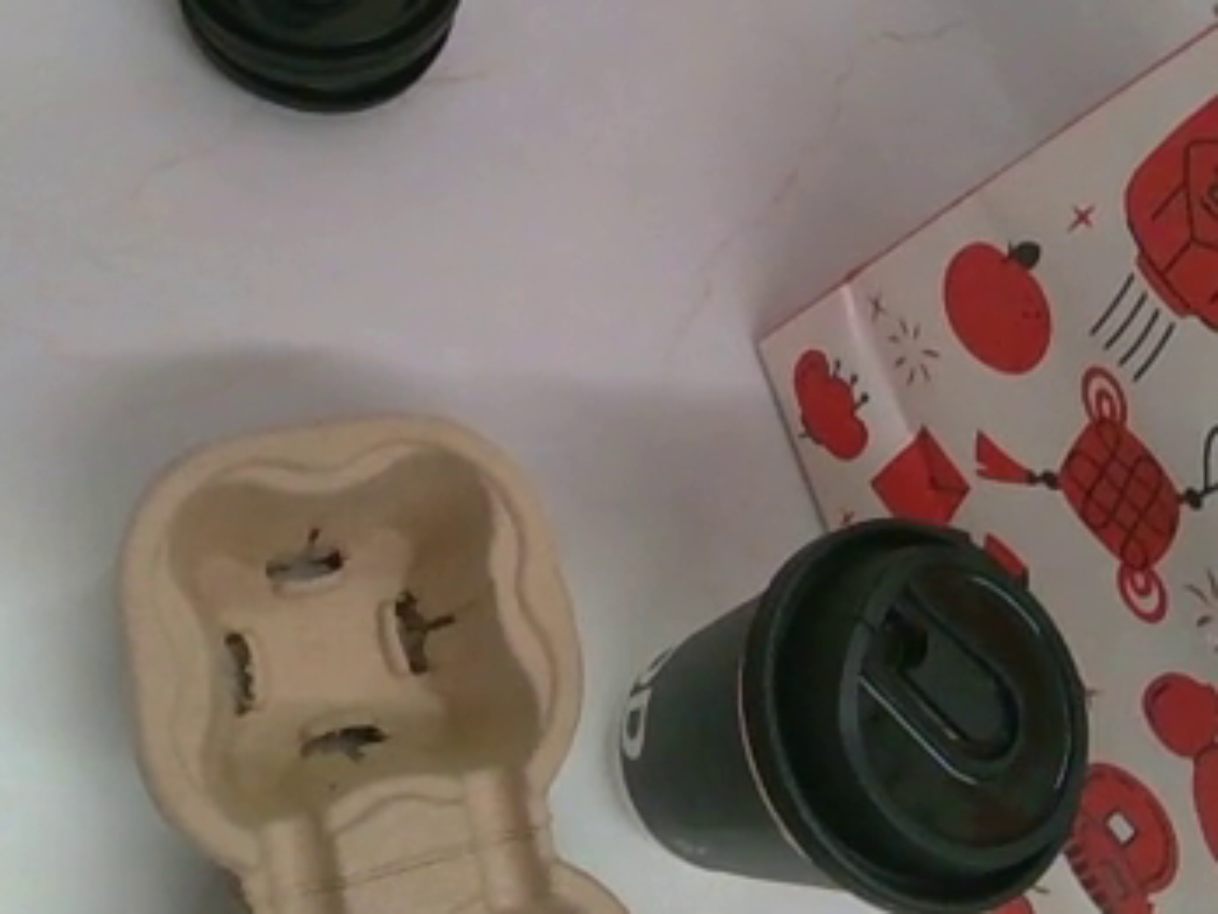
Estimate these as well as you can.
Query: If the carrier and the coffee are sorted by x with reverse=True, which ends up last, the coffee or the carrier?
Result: the carrier
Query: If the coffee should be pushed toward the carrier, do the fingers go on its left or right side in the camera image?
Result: right
